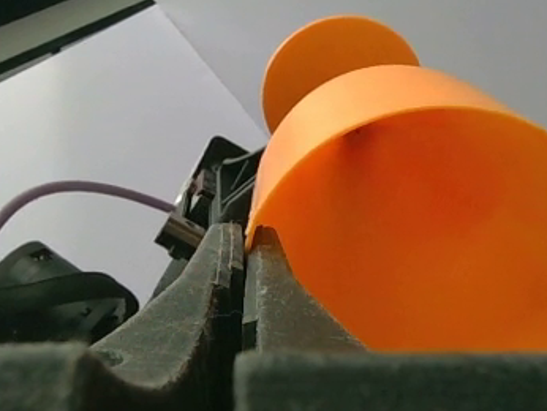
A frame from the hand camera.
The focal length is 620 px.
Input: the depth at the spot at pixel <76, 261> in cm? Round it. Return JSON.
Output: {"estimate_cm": 87}
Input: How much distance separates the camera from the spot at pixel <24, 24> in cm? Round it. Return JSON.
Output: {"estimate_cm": 273}
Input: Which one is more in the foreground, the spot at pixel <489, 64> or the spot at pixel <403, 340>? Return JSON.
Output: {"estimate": "spot at pixel <403, 340>"}
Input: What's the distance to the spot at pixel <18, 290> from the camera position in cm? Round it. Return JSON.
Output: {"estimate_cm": 29}
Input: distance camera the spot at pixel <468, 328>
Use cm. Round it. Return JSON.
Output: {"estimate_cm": 17}
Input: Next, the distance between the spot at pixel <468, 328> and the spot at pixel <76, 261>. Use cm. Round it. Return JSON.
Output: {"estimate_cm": 77}
